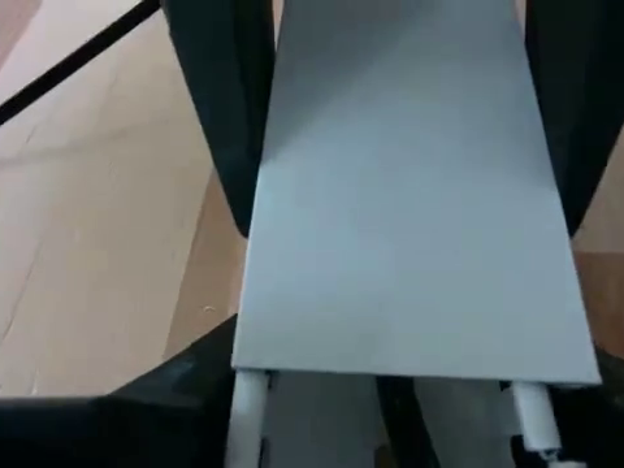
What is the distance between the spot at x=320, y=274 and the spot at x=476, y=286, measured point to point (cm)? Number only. 2.5
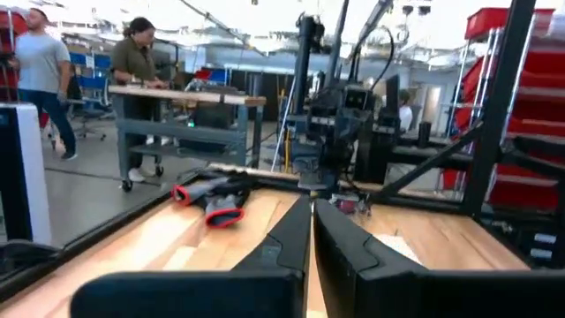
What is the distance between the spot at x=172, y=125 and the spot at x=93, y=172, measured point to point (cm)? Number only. 110.6
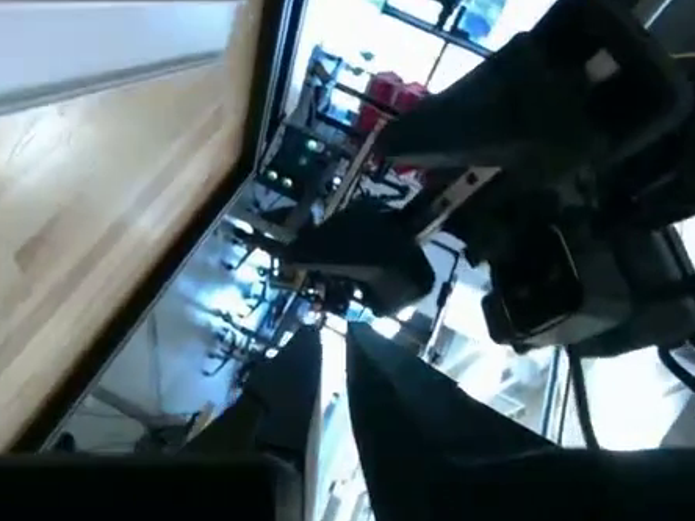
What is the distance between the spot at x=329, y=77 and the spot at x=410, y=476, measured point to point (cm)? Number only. 385.1
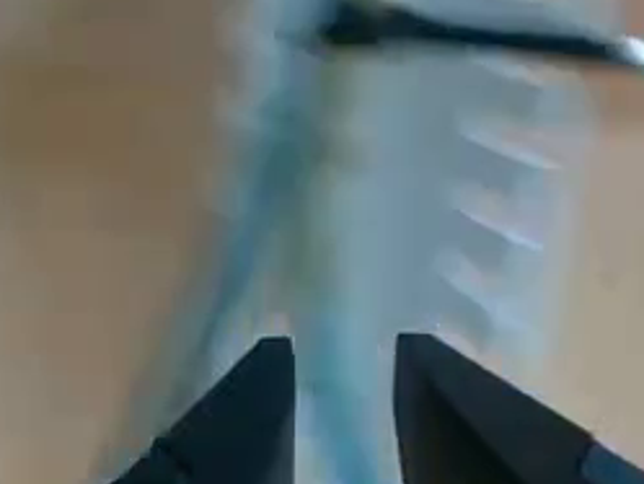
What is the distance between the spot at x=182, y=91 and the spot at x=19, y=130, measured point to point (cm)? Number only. 3.3
